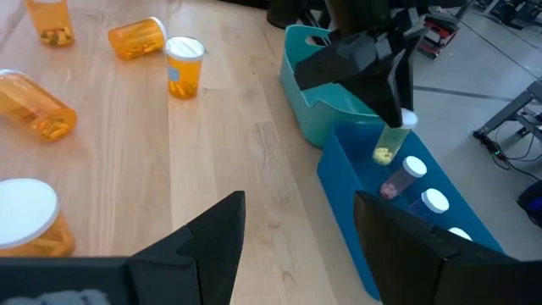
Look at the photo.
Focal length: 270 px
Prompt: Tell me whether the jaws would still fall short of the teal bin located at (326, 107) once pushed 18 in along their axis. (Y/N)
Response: N

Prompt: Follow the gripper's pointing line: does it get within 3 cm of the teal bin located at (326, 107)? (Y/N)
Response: N

